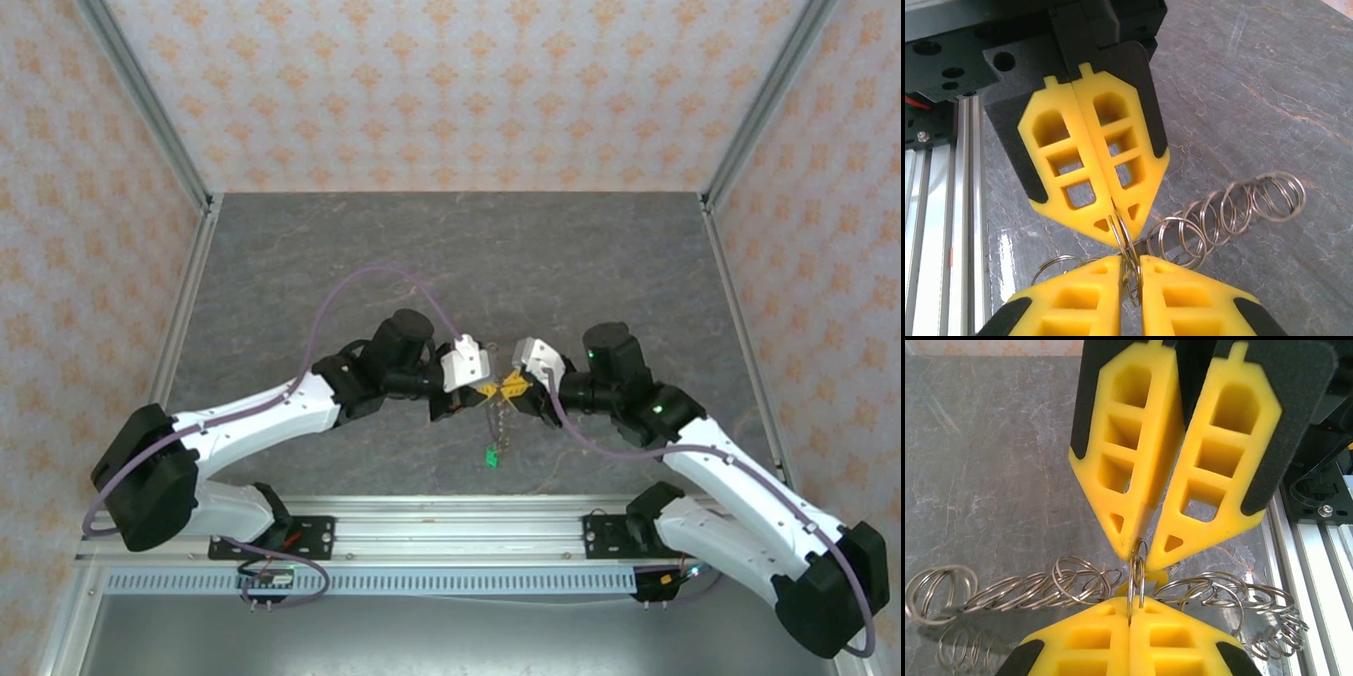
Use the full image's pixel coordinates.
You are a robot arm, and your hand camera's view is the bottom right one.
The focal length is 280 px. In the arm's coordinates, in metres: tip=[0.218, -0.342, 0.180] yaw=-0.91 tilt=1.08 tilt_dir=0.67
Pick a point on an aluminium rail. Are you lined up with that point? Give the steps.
Aluminium rail: pixel (1318, 550)
Going straight down, the gripper lands at: (1136, 667)
Offset right in the image ≈ 0.189 m
Offset up in the image ≈ 0.104 m
Image right, in the arm's axes = (cos(yaw), sin(yaw)) = (cos(-0.91), sin(-0.91)) = (0.614, -0.790)
Image up, in the arm's axes = (-sin(yaw), cos(yaw)) = (0.790, 0.614)
Move = offset right * image right + offset up * image up = 0.189 * (0.614, -0.790) + 0.104 * (0.790, 0.614) = (0.198, -0.085) m
Goal = tip + move = (0.218, -0.342) + (0.198, -0.085) = (0.416, -0.427) m
Distance to move = sqrt(0.198^2 + (-0.085)^2) = 0.215 m
Lined up (within 0.02 m)? 0.215 >= 0.02, so no
